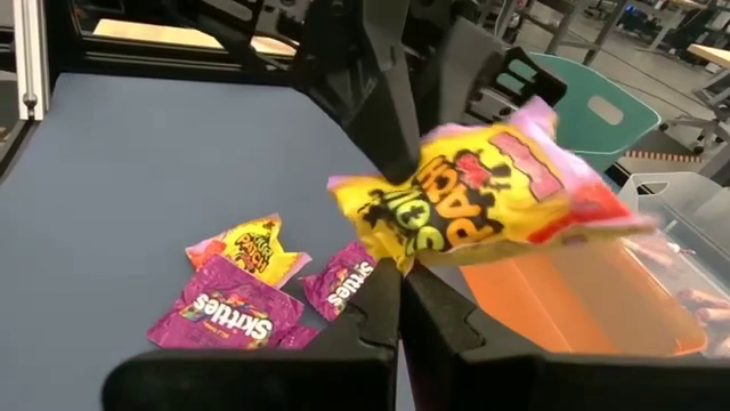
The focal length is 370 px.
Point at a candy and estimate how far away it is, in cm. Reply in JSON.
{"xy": [500, 198], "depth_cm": 10.1}
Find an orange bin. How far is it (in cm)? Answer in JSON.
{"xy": [576, 296], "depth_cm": 35.4}
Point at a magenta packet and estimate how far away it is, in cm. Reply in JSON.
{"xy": [232, 313], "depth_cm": 25.6}
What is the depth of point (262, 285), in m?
0.274
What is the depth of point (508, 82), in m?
0.194
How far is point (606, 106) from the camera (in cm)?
50.8
